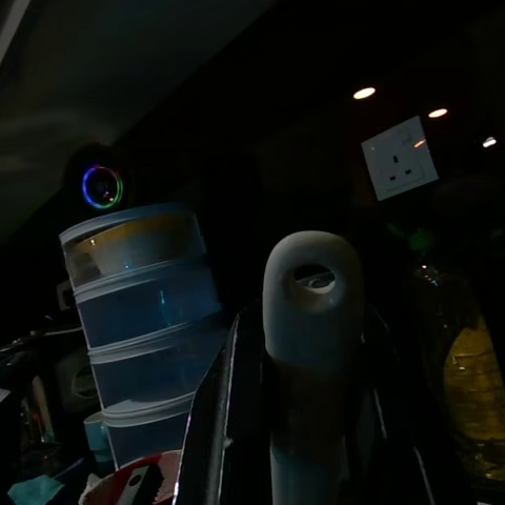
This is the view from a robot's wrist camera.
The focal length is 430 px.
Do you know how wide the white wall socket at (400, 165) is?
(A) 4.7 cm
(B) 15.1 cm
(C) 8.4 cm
C
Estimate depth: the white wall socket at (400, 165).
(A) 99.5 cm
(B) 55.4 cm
B
